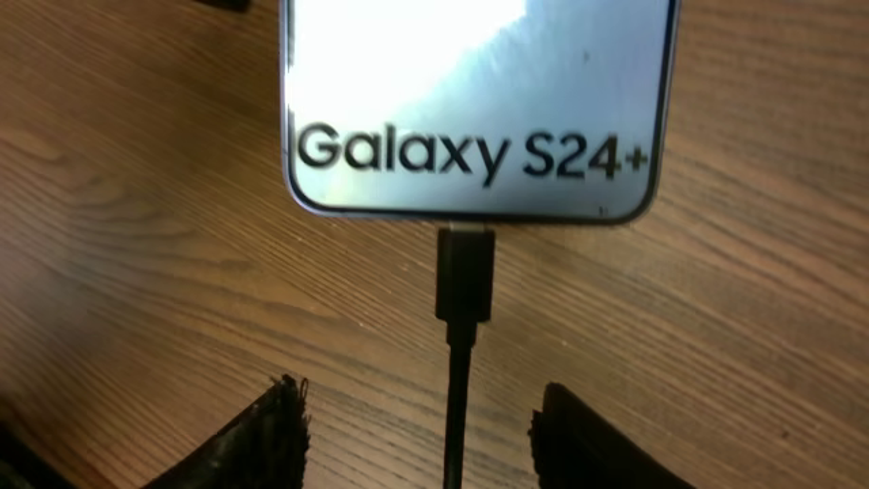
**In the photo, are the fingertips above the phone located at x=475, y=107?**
no

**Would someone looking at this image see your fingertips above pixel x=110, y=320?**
no

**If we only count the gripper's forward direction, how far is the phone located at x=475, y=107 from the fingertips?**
1.4 centimeters

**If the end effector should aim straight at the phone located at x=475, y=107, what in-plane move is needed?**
0.9 centimeters to the right and 6.0 centimeters up

